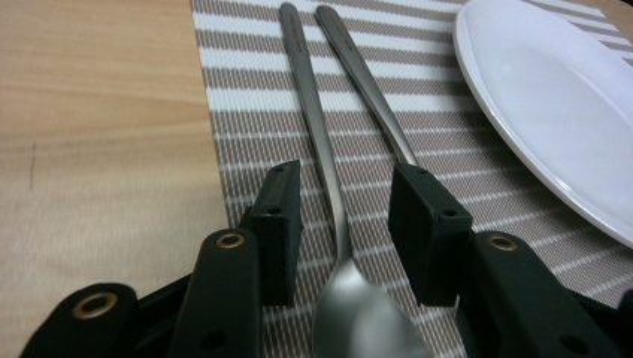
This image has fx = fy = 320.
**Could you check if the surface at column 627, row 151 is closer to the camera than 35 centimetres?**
Yes

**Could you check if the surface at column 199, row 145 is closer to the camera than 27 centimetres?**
Yes

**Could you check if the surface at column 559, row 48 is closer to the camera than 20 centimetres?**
No

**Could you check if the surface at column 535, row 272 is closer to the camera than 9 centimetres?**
Yes

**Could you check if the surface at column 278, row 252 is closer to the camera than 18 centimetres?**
Yes

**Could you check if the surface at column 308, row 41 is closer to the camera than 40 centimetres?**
Yes

